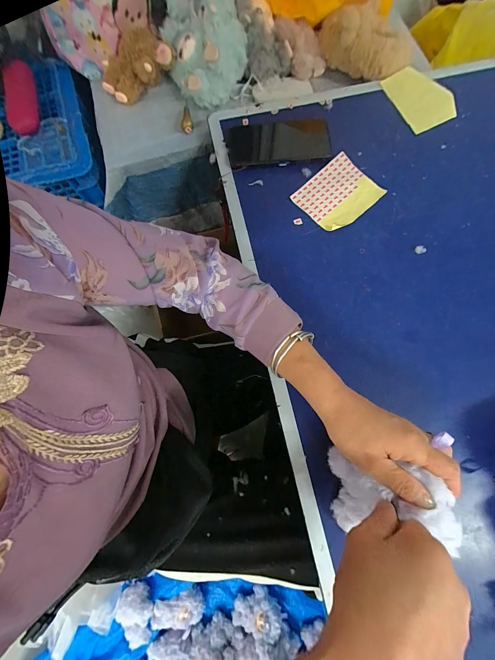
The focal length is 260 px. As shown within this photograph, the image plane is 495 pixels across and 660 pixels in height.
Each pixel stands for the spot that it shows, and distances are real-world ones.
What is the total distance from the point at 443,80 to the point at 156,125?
50.9cm

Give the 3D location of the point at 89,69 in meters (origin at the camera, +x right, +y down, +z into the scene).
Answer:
(-0.288, -0.476, 0.473)

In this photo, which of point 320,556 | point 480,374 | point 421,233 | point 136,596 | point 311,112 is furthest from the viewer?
point 136,596

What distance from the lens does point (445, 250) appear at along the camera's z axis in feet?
1.292

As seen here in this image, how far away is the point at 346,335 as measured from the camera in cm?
37.2

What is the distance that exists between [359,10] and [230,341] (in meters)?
0.630

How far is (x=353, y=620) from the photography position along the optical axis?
0.159 m

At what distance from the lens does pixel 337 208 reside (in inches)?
16.08

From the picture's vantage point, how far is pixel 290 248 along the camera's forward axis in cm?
39.6

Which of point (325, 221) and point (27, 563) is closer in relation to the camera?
point (27, 563)

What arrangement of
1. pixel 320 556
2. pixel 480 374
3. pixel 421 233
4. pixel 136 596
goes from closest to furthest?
pixel 320 556
pixel 480 374
pixel 421 233
pixel 136 596

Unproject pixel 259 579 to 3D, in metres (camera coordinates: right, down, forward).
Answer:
(0.019, 0.381, 0.395)

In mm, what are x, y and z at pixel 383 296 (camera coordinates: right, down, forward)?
(199, -49, 380)

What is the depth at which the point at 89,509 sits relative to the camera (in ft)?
0.787

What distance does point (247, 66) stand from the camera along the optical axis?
1.488ft

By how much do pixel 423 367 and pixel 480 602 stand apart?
265 millimetres

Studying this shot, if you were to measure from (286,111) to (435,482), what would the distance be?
567mm

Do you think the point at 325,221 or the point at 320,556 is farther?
the point at 325,221

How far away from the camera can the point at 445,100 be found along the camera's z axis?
0.444 m

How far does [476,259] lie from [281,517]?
1.631 ft

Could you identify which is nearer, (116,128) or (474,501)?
(474,501)

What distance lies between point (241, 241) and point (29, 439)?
0.337 meters

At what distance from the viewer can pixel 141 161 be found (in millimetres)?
460
